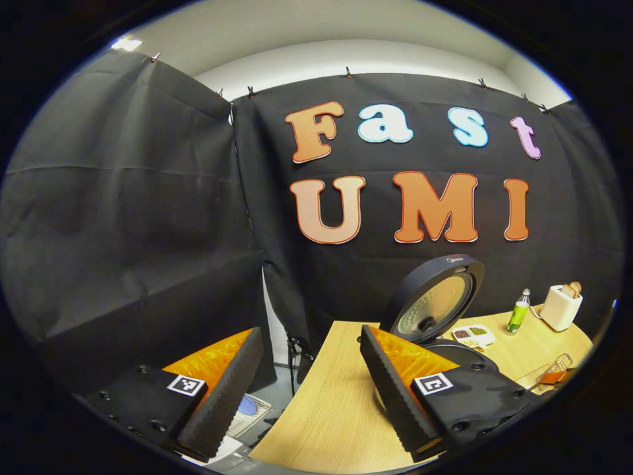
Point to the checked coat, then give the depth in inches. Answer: I'd need a view that shows the checked coat, and this one doesn't.
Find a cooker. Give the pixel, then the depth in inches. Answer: <452, 349>, 12.8in
